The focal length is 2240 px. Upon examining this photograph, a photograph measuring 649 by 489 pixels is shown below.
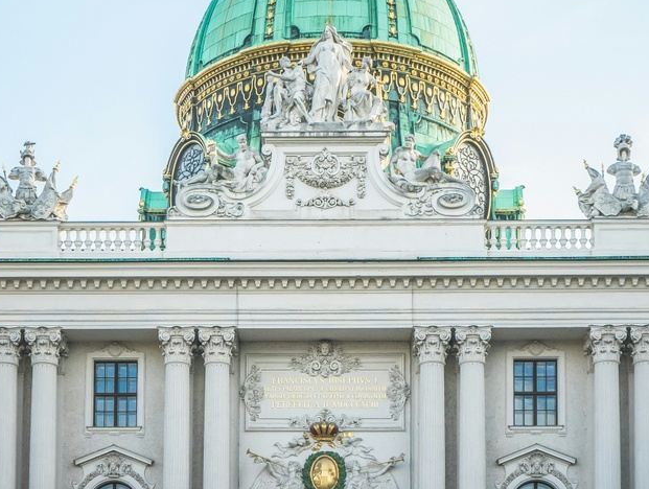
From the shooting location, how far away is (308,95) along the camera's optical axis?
59.5 meters

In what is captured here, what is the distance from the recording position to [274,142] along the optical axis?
58.8 metres

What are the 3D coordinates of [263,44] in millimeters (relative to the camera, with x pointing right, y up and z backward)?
(-1895, 6256, -69940)

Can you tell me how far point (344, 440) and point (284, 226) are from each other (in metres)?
5.77

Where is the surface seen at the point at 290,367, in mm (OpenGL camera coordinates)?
(-905, -3220, -58871)

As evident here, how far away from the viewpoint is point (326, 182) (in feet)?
192

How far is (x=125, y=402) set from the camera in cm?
5862

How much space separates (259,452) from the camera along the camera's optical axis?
2290 inches

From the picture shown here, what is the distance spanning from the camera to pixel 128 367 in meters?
58.9

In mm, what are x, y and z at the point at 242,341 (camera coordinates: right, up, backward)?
(-2130, -2525, -58638)

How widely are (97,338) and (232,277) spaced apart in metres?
3.99

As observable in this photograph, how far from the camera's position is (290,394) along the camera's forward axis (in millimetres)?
58700

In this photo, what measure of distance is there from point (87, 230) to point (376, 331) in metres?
8.03

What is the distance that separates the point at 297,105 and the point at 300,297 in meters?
5.17

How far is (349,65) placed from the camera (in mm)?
59656

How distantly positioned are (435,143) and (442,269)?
43.9 feet

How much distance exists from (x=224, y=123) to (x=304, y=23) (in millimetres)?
4053

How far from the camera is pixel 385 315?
57648mm
